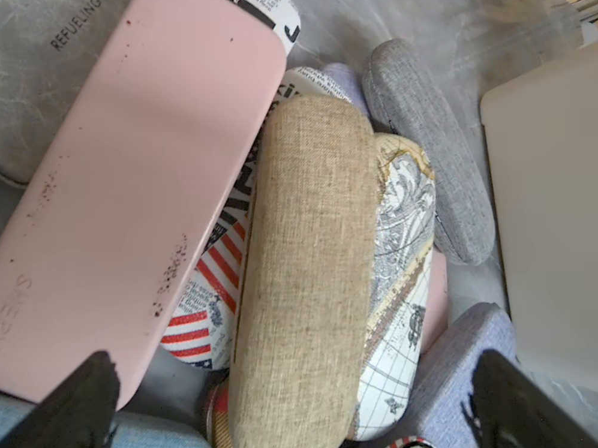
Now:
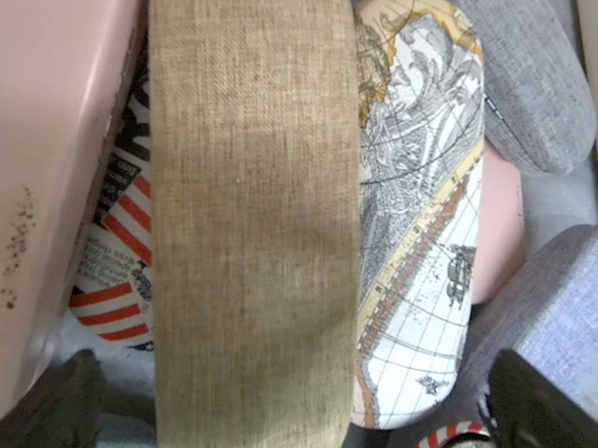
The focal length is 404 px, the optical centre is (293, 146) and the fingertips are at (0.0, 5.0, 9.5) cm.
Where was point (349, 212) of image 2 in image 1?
[368, 272]
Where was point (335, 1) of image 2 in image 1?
[370, 144]
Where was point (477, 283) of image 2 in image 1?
[422, 336]
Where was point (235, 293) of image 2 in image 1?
[304, 317]
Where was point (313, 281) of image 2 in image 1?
[346, 314]
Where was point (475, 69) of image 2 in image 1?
[431, 190]
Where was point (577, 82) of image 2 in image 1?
[485, 203]
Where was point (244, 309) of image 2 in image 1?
[308, 328]
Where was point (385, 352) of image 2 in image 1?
[368, 377]
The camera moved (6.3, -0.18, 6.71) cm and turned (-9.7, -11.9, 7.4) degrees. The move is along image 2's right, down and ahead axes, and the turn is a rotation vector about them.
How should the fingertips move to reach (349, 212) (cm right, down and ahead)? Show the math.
In image 1: (368, 272)
Lens distortion: small
Without the rotation = (368, 272) rotated by (9.7, 11.9, -7.4) degrees = (467, 189)
Shift in x = 467 - 349 = 118 px
Pixels from centre = 467 - 293 = 174 px
Depth = (focal length × move right - pixels from centre × move ahead) / shift = (404 × 6.3 - 174 × 6.71) / 118 = (2545.2 - 1167.54) / 118 = 1377.66 / 118 = 11.7 cm
Right of the camera = (x - centre x) × depth / focal length = (349 - 293) × 11.7 / 404 = 1.6 cm
Down from the camera = (y - centre y) × depth / focal length = (212 - 146) × 11.7 / 404 = 1.9 cm
From the fingertips = (right, down, depth) - fingertips = (1.6, 1.9, 11.7) - (0.0, 5.0, 9.5) = (1.6, -3.1, 2.2) cm
Between the fingers? no
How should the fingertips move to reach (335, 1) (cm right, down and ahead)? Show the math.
In image 1: (370, 144)
Lens distortion: small
Without the rotation = (370, 144) rotated by (9.7, 11.9, -7.4) degrees = (459, 56)
Shift in x = 459 - 335 = 124 px
Pixels from centre = 459 - 293 = 166 px
Depth = (focal length × move right - pixels from centre × move ahead) / shift = (404 × 6.3 - 166 × 6.71) / 124 = (2545.2 - 1113.86) / 124 = 1431.34 / 124 = 11.5 cm
Right of the camera ≈ 1.2 cm
Down from the camera ≈ -3.9 cm
From the fingertips = (right, down, depth) - fingertips = (1.2, -3.9, 11.5) - (0.0, 5.0, 9.5) = (1.2, -8.9, 2.0) cm
Between the fingers? no
